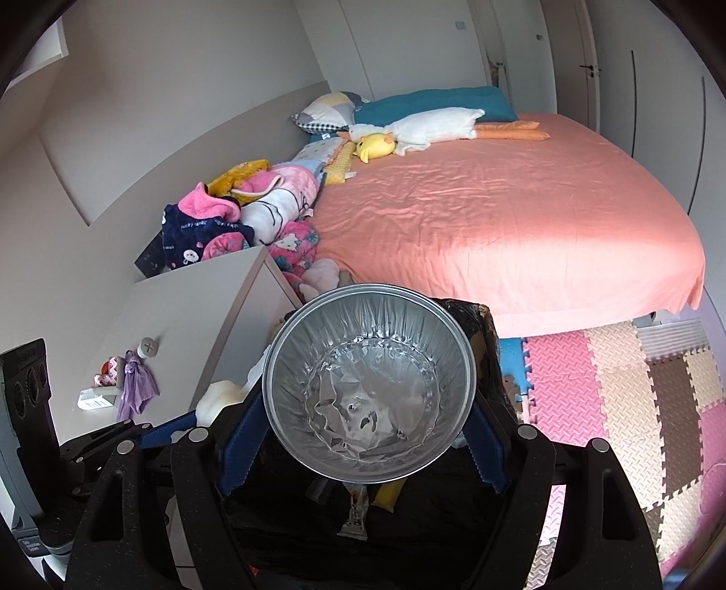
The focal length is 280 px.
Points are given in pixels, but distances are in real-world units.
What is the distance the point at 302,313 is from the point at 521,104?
4.270m

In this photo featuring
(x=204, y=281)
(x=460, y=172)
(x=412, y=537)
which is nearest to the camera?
(x=412, y=537)

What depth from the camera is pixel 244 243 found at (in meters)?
0.628

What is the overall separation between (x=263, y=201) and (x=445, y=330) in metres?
0.853

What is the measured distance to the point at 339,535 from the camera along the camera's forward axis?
1.061ft

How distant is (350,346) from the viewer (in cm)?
12.0

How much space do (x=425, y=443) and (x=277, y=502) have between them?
0.393 metres

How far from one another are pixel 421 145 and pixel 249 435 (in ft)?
4.892

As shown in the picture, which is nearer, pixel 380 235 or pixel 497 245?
pixel 497 245

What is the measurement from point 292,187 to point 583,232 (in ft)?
3.181

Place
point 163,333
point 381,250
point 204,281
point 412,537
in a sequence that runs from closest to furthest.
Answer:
point 412,537
point 163,333
point 204,281
point 381,250

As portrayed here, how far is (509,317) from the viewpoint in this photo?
2.713ft

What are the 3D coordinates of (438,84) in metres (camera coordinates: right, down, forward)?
(0.742, -2.087, 2.104)

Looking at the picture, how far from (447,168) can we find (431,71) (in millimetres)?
1923

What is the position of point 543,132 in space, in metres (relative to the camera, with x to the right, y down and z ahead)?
(0.936, -0.860, 1.049)

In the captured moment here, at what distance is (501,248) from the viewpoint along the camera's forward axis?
709mm

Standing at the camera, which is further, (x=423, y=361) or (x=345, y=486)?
(x=345, y=486)

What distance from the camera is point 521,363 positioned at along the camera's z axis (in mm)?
882

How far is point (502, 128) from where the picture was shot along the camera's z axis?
117.0cm

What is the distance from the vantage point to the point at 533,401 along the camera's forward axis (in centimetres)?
77.6

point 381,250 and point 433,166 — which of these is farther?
point 433,166

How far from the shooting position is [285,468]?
380 millimetres

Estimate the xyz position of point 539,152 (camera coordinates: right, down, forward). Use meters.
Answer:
(0.825, -0.681, 0.989)
